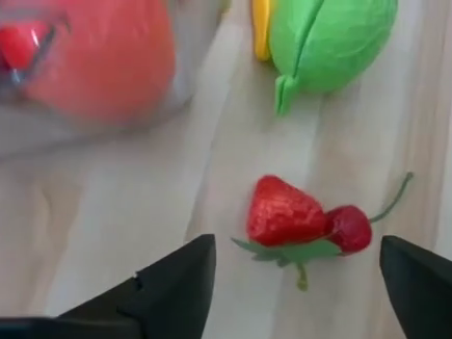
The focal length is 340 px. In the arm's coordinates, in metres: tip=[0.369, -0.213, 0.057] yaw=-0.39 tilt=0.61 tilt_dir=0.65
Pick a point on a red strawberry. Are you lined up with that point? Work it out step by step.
Red strawberry: pixel (285, 211)
Where the gripper would land if lowered vertically: (270, 248)
Error right in the picture ≈ 0.003 m
Error up in the picture ≈ 0.015 m
Picture right, in the arm's axes = (cos(yaw), sin(yaw)) = (cos(-0.39), sin(-0.39)) = (0.925, -0.380)
Picture up, in the arm's axes = (-sin(yaw), cos(yaw)) = (0.380, 0.925)
Move = error right × picture right + error up × picture up = 0.003 × (0.925, -0.380) + 0.015 × (0.380, 0.925) = (0.008, 0.013) m
Goal = tip + move = (0.369, -0.213) + (0.008, 0.013) = (0.377, -0.200) m
Length of the move = √(0.008² + 0.013²) = 0.015 m
Lined up (within 0.02 m)? 0.015 < 0.02, so yes
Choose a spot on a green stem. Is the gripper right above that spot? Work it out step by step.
Green stem: pixel (394, 203)
Where the gripper would land if lowered vertically: (270, 248)
Error right in the picture ≈ 0.069 m
Error up in the picture ≈ 0.023 m
Picture right, in the arm's axes = (cos(yaw), sin(yaw)) = (cos(-0.39), sin(-0.39)) = (0.925, -0.380)
Picture up, in the arm's axes = (-sin(yaw), cos(yaw)) = (0.380, 0.925)
Move = error right × picture right + error up × picture up = 0.069 × (0.925, -0.380) + 0.023 × (0.380, 0.925) = (0.073, -0.005) m
Goal = tip + move = (0.369, -0.213) + (0.073, -0.005) = (0.442, -0.218) m
Length of the move = √(0.073² + (-0.005)²) = 0.073 m
Lined up (within 0.02 m)? 0.073 ≥ 0.02, so no
